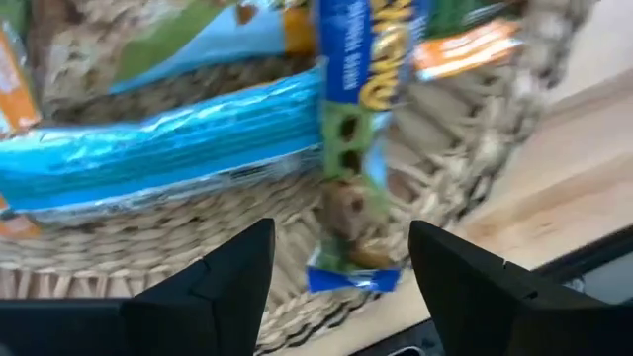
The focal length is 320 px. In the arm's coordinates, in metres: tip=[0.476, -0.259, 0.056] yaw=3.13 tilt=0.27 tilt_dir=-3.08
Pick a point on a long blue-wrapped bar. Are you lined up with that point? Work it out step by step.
Long blue-wrapped bar: at (159, 148)
Going straight down, the gripper lands at: (339, 223)
Offset right in the image ≈ -0.058 m
Offset up in the image ≈ 0.030 m
Image right, in the arm's axes = (cos(yaw), sin(yaw)) = (cos(3.13), sin(3.13)) = (-1.000, 0.012)
Image up, in the arm's axes = (-sin(yaw), cos(yaw)) = (-0.012, -1.000)
Move = offset right × image right + offset up × image up = -0.058 × (-1.000, 0.012) + 0.030 × (-0.012, -1.000) = (0.058, -0.031) m
Target = tip + move = (0.476, -0.259) + (0.058, -0.031) = (0.534, -0.290) m
Length of the move = √(0.058² + (-0.031)²) = 0.066 m
Lined up (within 0.02 m)? 0.066 ≥ 0.02, so no
